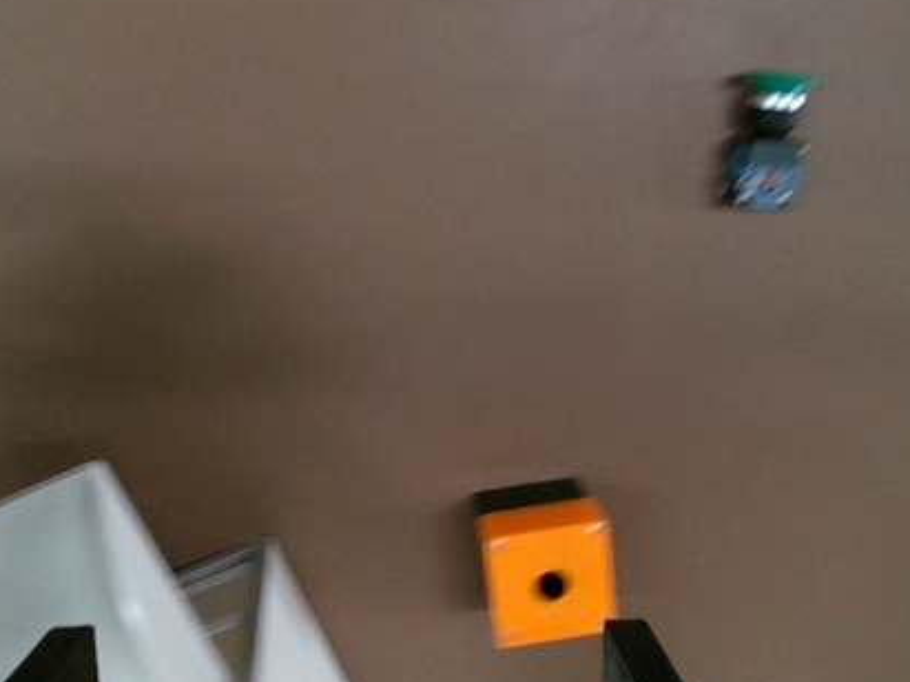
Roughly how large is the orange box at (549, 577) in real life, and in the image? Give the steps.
True size ≈ 9.7 cm
Edge pixels: (536, 483), (559, 638)
Size in pixels = √((559 - 536)² + (638 - 483)²) = 157 px
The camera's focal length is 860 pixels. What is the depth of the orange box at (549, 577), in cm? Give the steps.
Distance from the camera = focal length · true size / size in pixels = 860 · 9.7 / 157 = 53.1 cm
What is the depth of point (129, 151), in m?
0.500
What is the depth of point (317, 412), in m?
0.549
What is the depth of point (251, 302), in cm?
52.8
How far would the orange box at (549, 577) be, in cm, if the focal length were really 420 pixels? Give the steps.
Distance from the camera = focal length · true size / size in pixels = 420 · 9.7 / 157 = 25.9 cm
